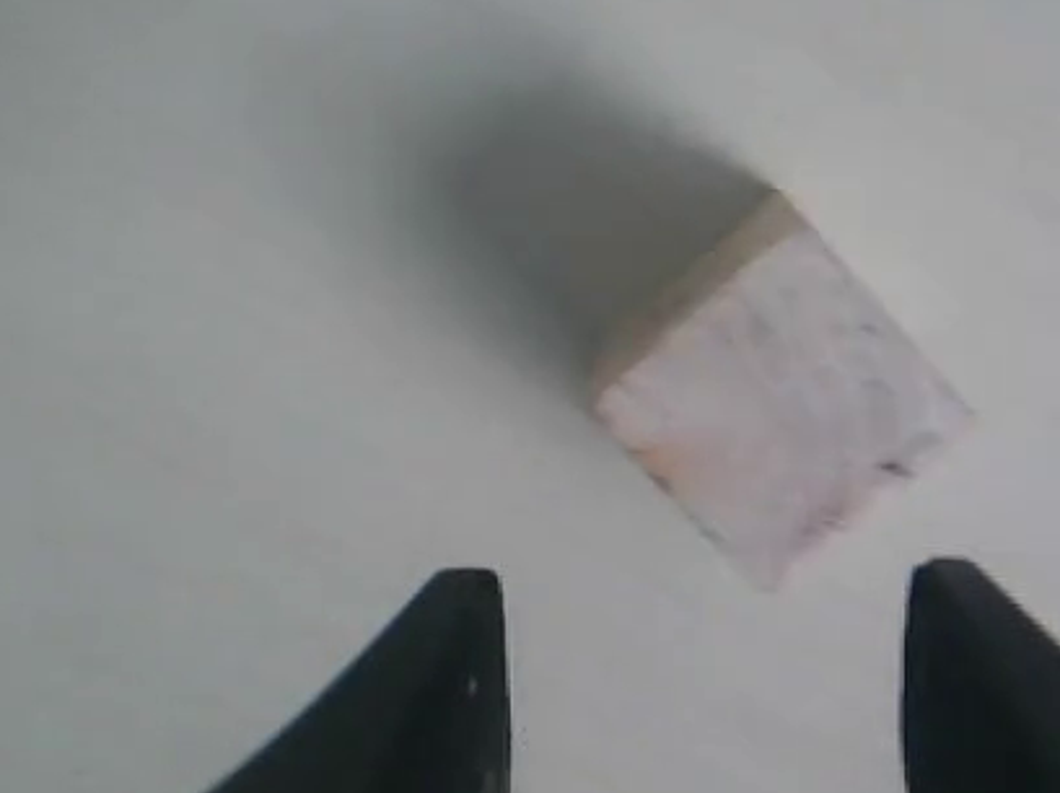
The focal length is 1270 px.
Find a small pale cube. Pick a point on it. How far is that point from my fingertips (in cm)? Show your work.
Where the fingertips would meet: pixel (707, 667), depth ~ 12.0 cm
Small pale cube: pixel (765, 392), depth ~ 17.3 cm
Ahead = object depth - fingertip depth = 17.3 - 12.0 = 5.3 cm
Right of the fingertips ~ 0.9 cm
Down from the fingertips ~ -2.2 cm
Straight-line distance = sqrt(ahead**2 + right**2 + down**2) = sqrt(5.3**2 + 0.9**2 + (-2.2)**2) = 5.8 cm
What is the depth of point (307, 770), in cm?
8.2
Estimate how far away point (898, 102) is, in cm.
20.3
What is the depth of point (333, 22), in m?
0.199
